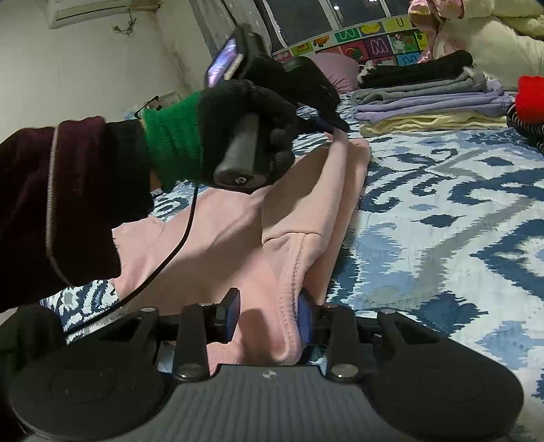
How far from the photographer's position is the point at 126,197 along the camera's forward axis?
0.16 m

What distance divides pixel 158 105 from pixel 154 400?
222.4 cm

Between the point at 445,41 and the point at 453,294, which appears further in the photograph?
the point at 445,41

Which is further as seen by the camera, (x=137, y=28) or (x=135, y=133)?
(x=137, y=28)

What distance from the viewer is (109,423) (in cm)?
3.3

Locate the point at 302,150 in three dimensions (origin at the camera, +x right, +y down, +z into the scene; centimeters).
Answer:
(5.7, -13.1, 48.0)

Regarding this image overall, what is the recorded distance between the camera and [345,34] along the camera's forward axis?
1348mm

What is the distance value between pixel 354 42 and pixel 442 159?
5.175ft

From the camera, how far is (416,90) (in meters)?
0.35

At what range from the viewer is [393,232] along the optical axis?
0.611 ft

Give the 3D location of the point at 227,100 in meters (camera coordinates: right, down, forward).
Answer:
(-0.035, -0.097, 0.195)

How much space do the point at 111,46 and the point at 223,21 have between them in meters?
1.00

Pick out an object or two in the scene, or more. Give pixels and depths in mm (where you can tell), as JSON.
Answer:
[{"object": "pink garment", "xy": [235, 220]}, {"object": "blue-patterned bed", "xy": [447, 213], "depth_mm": 177}]

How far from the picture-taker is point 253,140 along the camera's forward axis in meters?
0.20

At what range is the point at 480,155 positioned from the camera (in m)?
0.23

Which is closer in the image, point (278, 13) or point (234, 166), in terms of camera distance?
point (234, 166)

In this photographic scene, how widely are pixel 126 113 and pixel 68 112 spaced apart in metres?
0.49

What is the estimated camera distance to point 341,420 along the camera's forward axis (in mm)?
40
